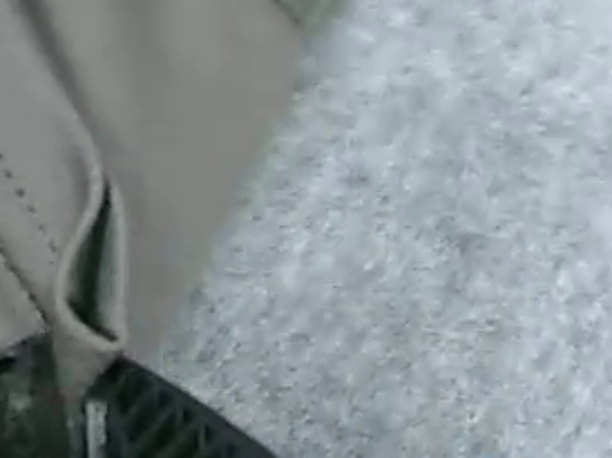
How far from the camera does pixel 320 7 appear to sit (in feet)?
0.70

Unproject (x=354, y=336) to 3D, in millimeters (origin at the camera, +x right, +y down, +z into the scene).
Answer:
(10, 23, 228)

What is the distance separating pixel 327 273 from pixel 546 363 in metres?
0.07

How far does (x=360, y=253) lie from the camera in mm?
226

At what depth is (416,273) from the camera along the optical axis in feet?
0.77

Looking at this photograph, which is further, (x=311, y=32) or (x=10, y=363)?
(x=311, y=32)

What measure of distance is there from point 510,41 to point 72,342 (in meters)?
0.14

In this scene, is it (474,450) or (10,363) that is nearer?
(10,363)

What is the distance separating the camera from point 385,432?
0.24m

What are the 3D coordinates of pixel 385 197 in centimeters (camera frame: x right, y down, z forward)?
(1.7, -0.7, 22.6)

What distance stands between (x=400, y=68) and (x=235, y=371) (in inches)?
2.91

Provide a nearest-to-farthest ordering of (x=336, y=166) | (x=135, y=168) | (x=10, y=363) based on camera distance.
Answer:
(x=10, y=363) → (x=135, y=168) → (x=336, y=166)

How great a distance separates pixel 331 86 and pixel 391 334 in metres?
0.06

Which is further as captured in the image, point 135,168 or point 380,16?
point 380,16

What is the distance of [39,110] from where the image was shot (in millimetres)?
149

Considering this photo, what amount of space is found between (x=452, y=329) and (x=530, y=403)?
0.03m

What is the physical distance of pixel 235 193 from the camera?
0.681 ft

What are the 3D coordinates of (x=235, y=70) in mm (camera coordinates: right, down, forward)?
(-14, -31, 199)

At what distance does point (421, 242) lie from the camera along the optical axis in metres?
0.23

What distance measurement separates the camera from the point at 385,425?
23.5cm

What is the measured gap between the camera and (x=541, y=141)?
24.5 centimetres

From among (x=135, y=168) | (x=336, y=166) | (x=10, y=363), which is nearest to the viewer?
(x=10, y=363)

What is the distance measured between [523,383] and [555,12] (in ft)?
0.28
